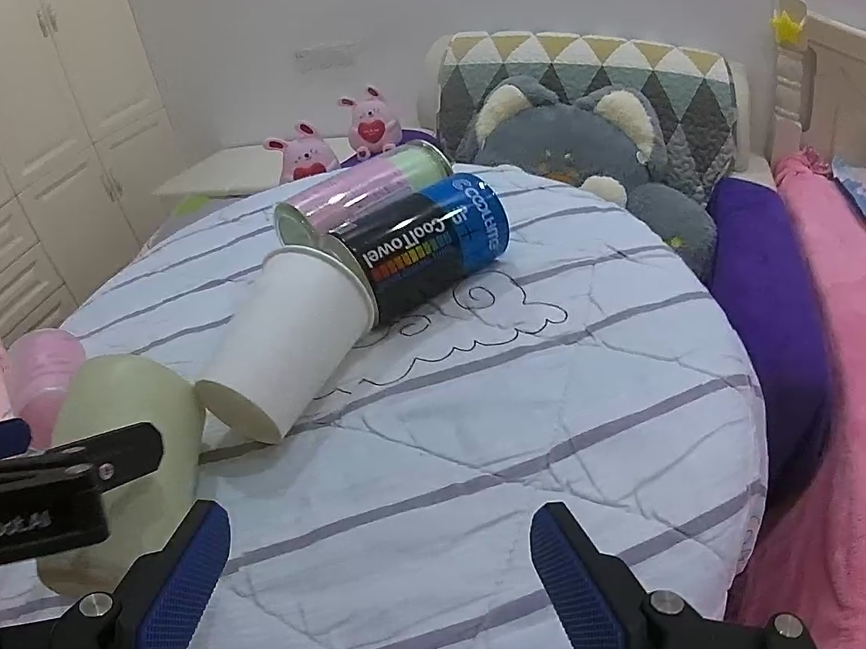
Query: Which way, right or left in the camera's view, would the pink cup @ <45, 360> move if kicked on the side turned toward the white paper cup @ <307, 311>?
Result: Left
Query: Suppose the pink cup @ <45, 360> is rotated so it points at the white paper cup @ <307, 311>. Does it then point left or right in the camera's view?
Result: Right
